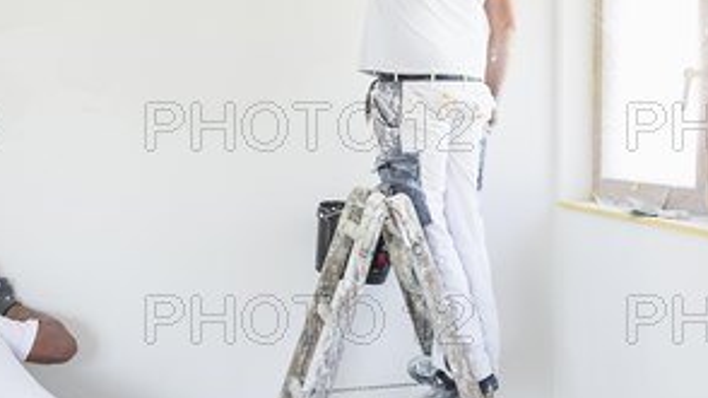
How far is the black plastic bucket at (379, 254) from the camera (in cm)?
257.0
